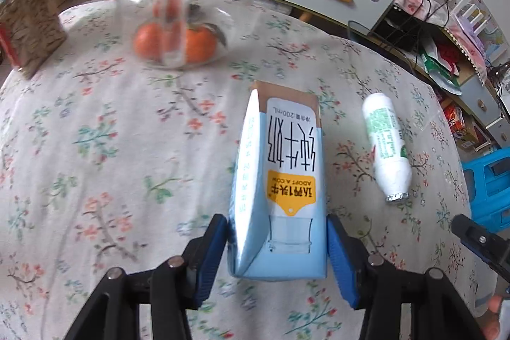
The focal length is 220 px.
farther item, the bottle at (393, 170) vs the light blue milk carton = the bottle
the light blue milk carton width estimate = 5 cm
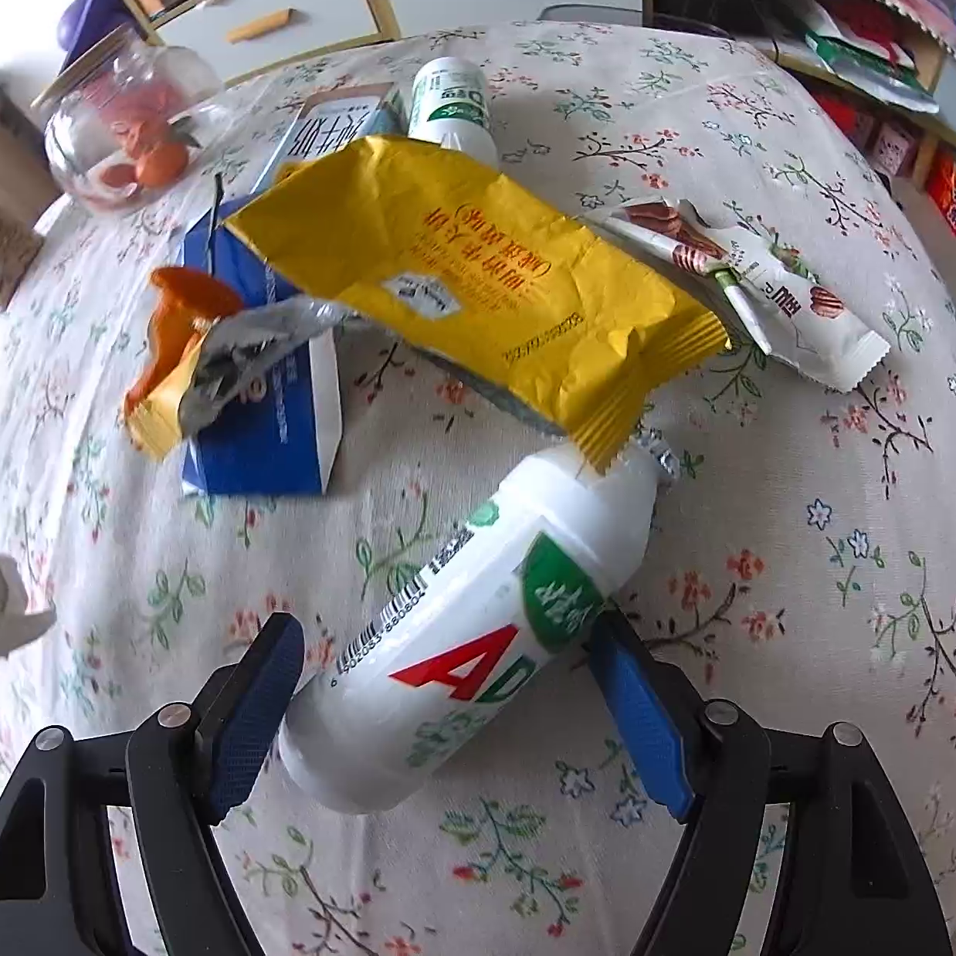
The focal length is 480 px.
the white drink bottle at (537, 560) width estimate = 3 cm
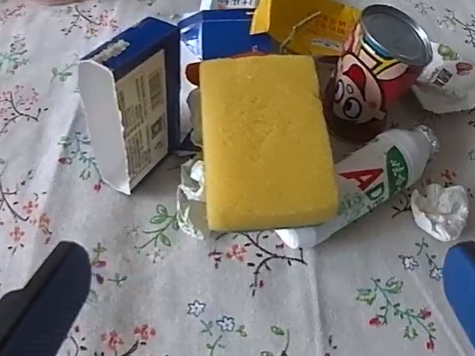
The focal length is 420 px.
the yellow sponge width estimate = 6 cm
